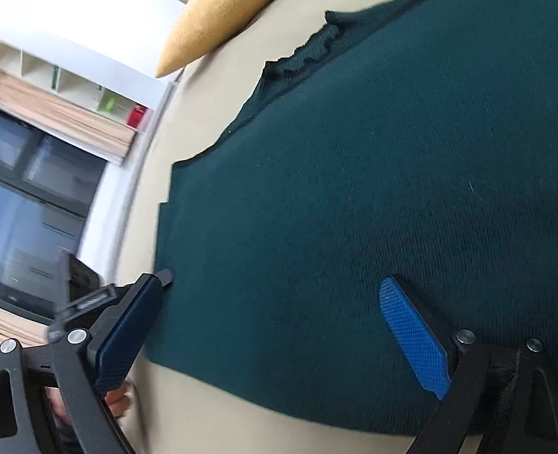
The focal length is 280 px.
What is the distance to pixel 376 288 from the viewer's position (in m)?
0.114

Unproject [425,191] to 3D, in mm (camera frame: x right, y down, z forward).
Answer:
(62, -14, 107)

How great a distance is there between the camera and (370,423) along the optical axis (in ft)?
0.319

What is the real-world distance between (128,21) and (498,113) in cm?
213.3

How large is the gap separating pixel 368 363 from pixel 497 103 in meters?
0.124

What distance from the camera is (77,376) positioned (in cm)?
5.0

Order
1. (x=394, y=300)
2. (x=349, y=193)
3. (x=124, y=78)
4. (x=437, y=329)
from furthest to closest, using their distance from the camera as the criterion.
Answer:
(x=124, y=78), (x=349, y=193), (x=394, y=300), (x=437, y=329)

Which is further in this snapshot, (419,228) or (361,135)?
(361,135)

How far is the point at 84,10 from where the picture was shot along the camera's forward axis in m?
1.151

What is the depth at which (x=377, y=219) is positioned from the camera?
12.3 centimetres

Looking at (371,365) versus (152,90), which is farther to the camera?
(152,90)

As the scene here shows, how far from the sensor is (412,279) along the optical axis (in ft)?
0.338

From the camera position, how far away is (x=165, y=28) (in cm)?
141.2

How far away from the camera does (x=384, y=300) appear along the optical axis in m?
0.106

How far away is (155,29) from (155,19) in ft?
0.268

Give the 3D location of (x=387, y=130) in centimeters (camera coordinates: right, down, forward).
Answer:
(5.5, -4.7, 12.7)

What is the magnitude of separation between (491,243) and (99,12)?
2269mm

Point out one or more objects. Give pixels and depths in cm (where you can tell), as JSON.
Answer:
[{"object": "window", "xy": [6, 203]}, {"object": "garment", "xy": [415, 134], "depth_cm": 11.5}]
